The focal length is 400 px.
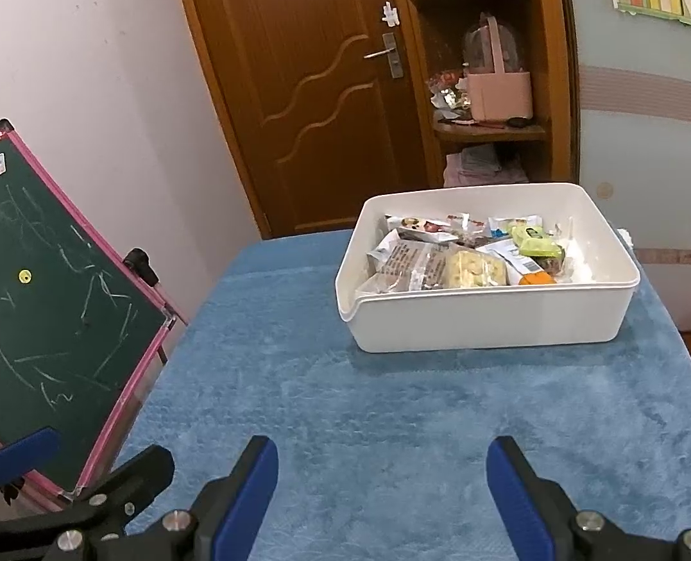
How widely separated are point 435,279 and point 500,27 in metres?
0.859

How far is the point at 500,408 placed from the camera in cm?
32.5

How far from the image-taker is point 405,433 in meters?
0.332

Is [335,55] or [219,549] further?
[335,55]

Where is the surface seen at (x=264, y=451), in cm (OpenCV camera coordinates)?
(-2.5, 5.0, 10.6)

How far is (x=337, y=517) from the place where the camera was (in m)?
0.280

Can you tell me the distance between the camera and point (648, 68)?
2.089 feet

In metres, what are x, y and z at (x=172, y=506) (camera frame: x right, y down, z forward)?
(-0.181, 0.218, 0.319)

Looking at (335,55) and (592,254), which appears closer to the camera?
(592,254)

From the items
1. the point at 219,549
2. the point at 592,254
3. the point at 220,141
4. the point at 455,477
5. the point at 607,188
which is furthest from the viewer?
the point at 220,141

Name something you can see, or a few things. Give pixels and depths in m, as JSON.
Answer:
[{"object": "bin", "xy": [484, 321], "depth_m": 0.363}, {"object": "snacks", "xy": [464, 263], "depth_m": 0.386}]

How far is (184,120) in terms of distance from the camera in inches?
54.26

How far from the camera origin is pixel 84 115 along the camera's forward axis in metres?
0.913

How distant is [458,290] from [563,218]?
284 mm

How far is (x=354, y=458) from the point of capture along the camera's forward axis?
324 millimetres

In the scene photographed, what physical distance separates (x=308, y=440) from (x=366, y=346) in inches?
4.75

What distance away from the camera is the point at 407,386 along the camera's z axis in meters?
0.377

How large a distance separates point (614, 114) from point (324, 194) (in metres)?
1.262
